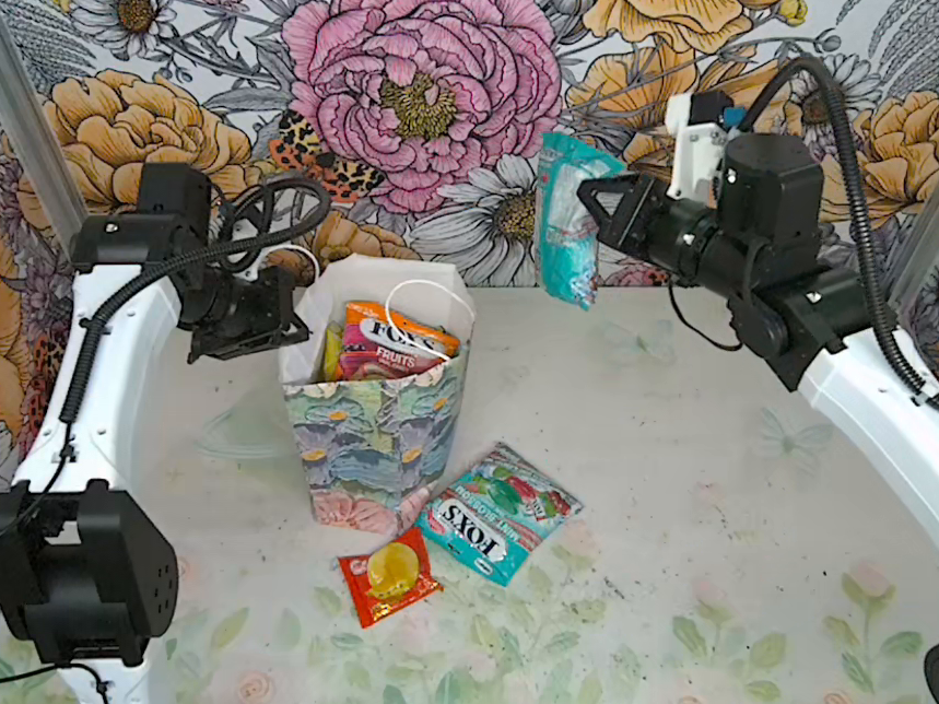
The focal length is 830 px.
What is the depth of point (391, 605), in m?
0.917
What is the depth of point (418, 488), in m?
0.943
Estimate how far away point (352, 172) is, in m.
1.114
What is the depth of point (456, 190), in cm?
113.8
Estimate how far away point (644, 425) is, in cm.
109.2
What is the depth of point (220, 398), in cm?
111.7
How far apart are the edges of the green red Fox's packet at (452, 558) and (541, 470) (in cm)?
14.9
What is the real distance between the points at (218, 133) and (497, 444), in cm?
53.7
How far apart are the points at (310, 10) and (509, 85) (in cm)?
25.0
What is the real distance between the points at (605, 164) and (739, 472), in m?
0.488
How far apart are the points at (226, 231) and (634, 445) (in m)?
0.585
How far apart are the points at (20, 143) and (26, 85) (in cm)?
7.3
